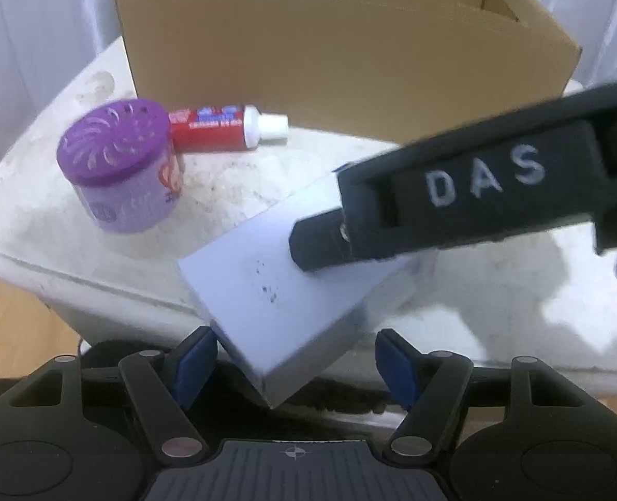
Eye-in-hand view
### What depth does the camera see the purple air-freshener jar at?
16 centimetres

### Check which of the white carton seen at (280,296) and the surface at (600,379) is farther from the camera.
the surface at (600,379)

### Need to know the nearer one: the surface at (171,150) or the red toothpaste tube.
the surface at (171,150)

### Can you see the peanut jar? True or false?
false

